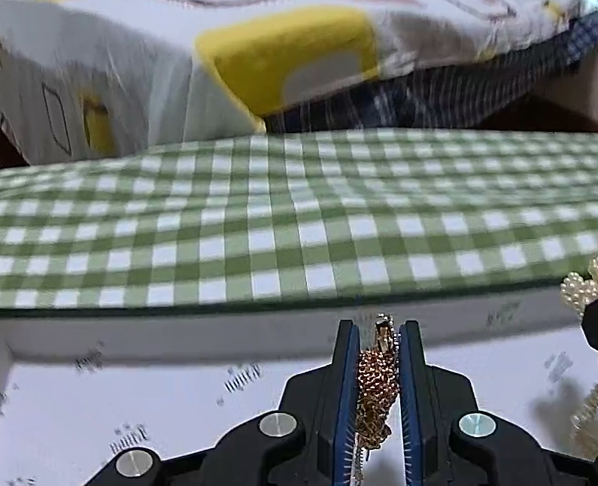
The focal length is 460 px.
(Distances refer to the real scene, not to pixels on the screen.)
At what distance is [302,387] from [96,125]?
0.535 meters

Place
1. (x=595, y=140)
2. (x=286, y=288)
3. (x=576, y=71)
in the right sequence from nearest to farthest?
(x=286, y=288) → (x=595, y=140) → (x=576, y=71)

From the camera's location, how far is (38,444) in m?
0.169

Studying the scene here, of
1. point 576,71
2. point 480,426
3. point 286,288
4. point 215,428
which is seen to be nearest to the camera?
point 480,426

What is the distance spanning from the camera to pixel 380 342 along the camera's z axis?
0.132m

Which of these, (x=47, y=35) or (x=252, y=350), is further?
(x=47, y=35)

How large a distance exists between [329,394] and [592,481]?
5.4cm

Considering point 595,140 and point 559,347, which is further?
point 595,140

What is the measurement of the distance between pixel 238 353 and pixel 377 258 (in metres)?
0.093

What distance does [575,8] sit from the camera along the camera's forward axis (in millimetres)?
1027

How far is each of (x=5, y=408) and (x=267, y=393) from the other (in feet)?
0.429

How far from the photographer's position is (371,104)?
0.507 m

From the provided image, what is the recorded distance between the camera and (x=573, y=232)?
263 mm

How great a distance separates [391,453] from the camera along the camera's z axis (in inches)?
6.72

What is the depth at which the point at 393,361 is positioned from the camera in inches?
5.02

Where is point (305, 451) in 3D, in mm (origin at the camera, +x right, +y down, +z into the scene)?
(0, 37, 77)

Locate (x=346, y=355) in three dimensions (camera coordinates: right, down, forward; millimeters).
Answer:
(10, 26, 104)

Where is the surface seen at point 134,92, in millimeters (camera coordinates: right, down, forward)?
(-171, -148, 432)

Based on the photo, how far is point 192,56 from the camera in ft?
1.167

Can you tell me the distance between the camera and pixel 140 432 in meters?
0.178

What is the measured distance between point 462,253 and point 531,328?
62 millimetres

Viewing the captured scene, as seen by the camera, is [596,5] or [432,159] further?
[596,5]

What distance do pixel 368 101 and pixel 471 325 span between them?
1.167 feet
